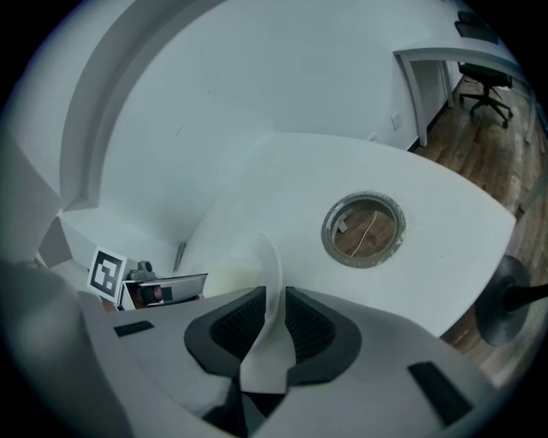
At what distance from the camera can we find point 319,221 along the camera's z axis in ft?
0.399

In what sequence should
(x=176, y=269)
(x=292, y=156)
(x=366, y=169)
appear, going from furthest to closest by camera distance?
1. (x=176, y=269)
2. (x=292, y=156)
3. (x=366, y=169)

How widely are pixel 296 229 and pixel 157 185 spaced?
0.623 m

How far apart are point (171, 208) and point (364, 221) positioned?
0.697m

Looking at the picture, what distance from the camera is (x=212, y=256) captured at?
264 millimetres

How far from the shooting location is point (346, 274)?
83mm

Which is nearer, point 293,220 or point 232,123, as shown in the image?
point 293,220

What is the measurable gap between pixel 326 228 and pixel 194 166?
54.3cm

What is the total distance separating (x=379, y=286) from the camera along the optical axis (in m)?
0.064

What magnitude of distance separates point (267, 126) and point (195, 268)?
0.543 metres

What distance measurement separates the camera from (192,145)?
0.397m

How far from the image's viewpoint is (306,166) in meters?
0.185

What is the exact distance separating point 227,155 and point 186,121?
203 millimetres

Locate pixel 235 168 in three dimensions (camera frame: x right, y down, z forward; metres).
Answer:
(-0.161, -0.220, 0.499)

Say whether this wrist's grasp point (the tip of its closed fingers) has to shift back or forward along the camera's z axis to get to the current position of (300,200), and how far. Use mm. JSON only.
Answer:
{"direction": "forward", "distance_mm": 50}

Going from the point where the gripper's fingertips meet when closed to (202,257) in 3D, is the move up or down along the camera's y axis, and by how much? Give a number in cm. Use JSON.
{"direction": "down", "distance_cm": 4.4}

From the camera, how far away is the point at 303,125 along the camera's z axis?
1.487ft

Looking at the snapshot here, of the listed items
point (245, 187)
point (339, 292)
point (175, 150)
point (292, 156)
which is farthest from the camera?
point (175, 150)

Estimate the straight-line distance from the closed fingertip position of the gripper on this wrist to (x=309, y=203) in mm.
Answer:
94

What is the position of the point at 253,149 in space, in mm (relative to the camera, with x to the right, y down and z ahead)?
(-84, -287, 472)

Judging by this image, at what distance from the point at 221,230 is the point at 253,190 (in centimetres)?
12.2

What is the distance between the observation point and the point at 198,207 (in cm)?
54.9

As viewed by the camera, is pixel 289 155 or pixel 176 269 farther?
pixel 176 269

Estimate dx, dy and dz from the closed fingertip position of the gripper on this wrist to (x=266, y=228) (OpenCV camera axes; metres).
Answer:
(-0.004, -0.043, 0.068)

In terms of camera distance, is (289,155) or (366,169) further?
(289,155)

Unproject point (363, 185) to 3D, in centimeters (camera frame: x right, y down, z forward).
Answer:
(8.2, -3.4, 10.4)

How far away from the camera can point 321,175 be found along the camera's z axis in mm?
151
